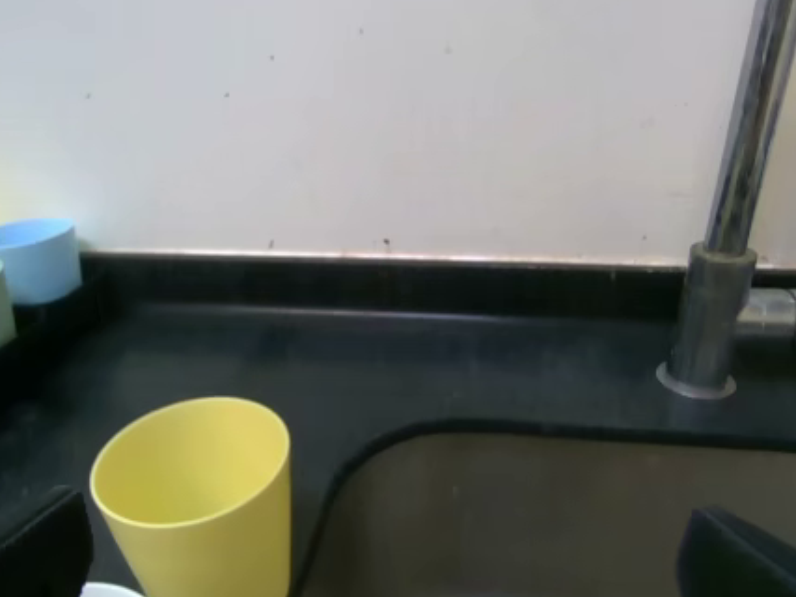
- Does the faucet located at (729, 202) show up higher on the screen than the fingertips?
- yes
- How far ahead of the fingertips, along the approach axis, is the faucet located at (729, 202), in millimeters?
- about 299 millimeters
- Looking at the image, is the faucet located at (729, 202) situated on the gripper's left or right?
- right
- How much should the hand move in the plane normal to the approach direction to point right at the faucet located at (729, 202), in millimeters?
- right by 203 millimeters; down by 37 millimeters
